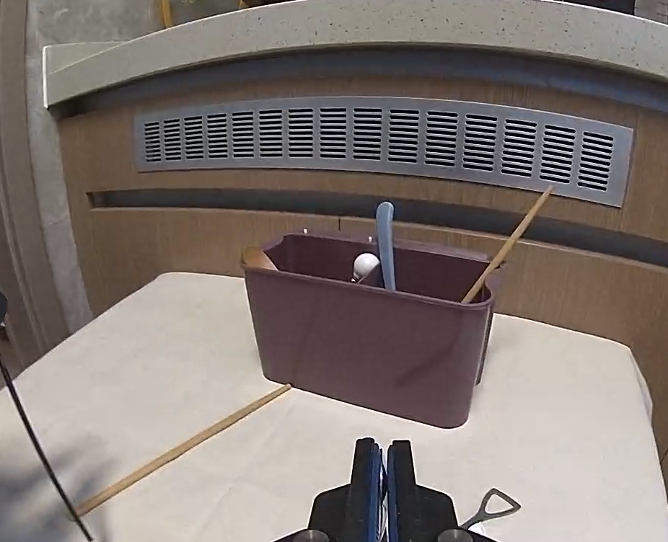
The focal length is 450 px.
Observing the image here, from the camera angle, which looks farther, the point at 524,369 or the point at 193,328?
the point at 193,328

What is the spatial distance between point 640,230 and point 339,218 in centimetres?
32.1

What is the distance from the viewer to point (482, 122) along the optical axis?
39.4 cm

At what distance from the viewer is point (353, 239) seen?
0.374m

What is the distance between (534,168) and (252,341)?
0.321 metres

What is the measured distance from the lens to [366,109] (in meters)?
0.435

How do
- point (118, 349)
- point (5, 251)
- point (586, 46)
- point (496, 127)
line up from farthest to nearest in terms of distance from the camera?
1. point (5, 251)
2. point (118, 349)
3. point (496, 127)
4. point (586, 46)

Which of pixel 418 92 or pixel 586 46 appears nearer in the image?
pixel 586 46

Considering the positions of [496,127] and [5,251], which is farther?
[5,251]

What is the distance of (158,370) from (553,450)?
346 mm

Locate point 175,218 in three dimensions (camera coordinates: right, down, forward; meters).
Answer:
(-0.218, -0.077, 0.585)

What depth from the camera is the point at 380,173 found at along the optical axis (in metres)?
0.454

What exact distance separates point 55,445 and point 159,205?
389 mm

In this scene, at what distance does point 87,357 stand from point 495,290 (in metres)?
0.399

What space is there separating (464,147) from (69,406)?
44.0cm

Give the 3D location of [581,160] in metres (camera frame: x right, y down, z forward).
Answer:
(0.228, -0.113, 0.365)

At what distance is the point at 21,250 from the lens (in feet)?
1.913

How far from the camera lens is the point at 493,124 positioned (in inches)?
15.34

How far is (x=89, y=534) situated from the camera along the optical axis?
0.217m

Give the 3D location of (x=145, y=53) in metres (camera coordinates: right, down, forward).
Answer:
(-0.243, -0.282, 0.482)

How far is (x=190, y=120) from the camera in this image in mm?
522

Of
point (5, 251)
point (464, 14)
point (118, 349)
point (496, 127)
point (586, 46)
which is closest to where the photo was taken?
point (586, 46)

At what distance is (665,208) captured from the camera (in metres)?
0.341
